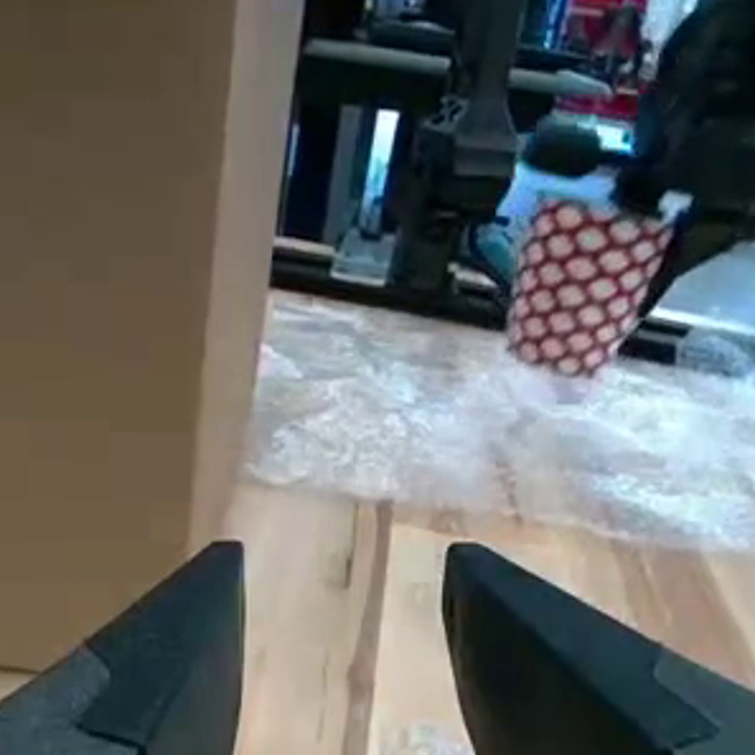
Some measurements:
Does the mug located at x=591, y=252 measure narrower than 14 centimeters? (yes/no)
Yes.
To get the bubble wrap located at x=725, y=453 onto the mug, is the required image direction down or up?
up
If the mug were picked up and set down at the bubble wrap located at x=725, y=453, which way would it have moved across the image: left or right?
right
